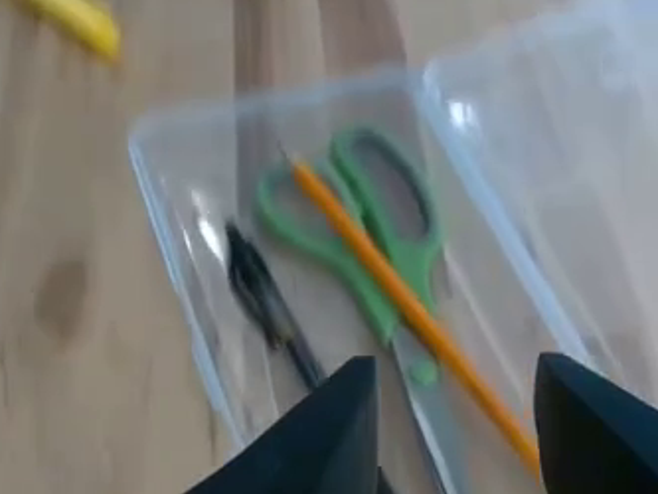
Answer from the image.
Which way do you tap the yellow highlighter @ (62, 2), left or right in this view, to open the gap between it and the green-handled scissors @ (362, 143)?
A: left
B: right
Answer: A
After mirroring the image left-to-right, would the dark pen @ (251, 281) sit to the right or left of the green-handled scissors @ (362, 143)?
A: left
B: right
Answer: B
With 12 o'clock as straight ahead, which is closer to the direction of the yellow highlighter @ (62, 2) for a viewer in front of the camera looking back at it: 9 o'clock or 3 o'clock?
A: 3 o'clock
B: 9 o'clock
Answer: A
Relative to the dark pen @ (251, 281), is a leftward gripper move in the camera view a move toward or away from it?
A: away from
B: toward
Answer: B
